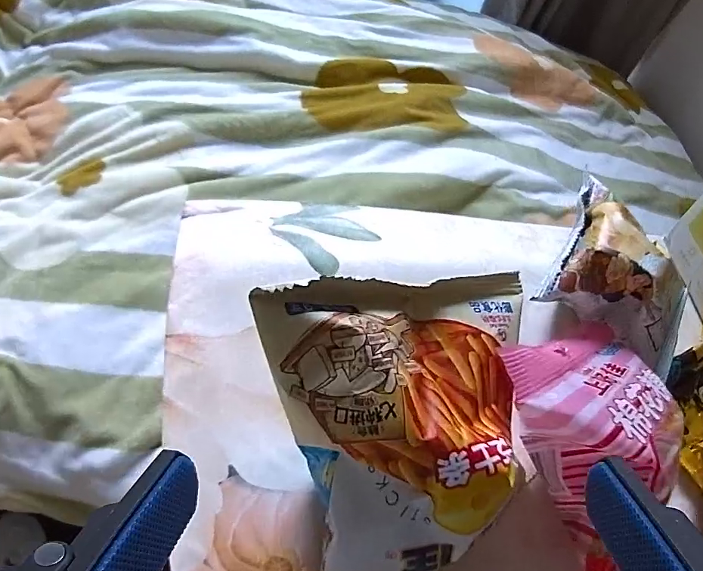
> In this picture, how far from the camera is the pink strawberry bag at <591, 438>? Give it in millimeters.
Approximately 149 mm
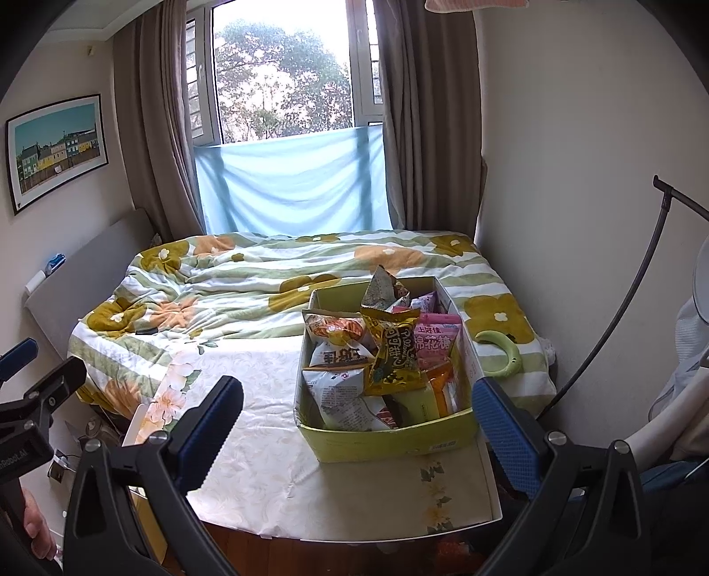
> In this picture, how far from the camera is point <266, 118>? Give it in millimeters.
Approximately 1328 mm
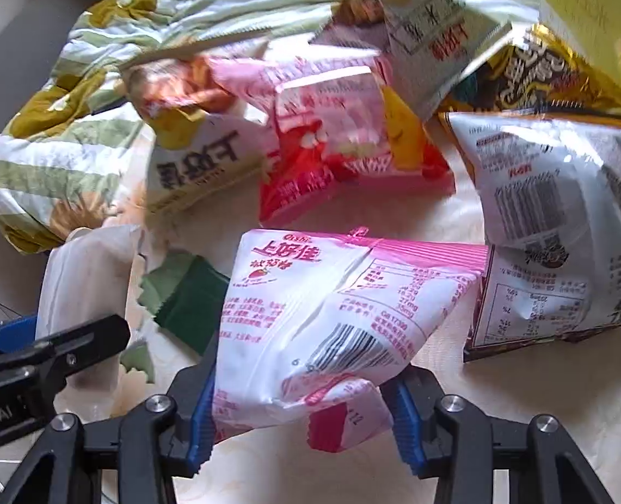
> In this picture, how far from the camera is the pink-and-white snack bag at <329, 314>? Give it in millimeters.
Approximately 87 mm
